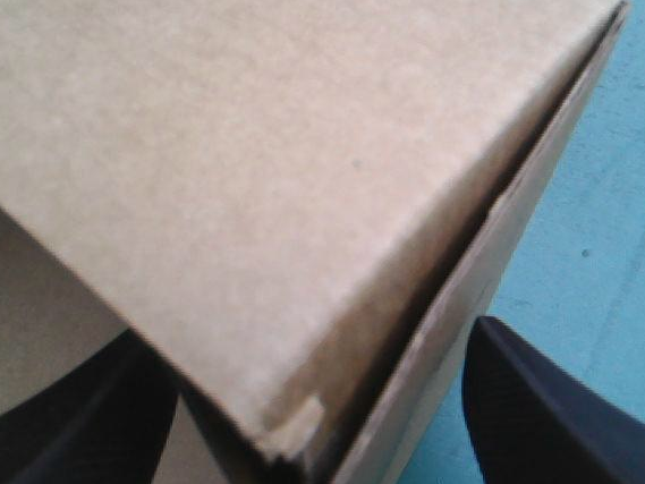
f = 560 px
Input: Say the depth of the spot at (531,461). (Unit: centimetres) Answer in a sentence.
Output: In camera coordinates, the spot at (531,461) has a depth of 9.2 cm.
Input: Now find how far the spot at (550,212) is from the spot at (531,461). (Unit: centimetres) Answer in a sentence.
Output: The real-world distance between the spot at (531,461) and the spot at (550,212) is approximately 20.4 cm.
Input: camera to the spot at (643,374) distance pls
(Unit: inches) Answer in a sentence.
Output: The camera is separated from the spot at (643,374) by 9.7 in.
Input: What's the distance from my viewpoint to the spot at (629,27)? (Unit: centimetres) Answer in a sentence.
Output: From the lens, the spot at (629,27) is about 30.6 cm away.
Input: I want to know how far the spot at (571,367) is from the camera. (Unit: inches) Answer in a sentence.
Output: In this image, the depth of the spot at (571,367) is roughly 9.8 in.
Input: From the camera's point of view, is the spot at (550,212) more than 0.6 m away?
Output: No.
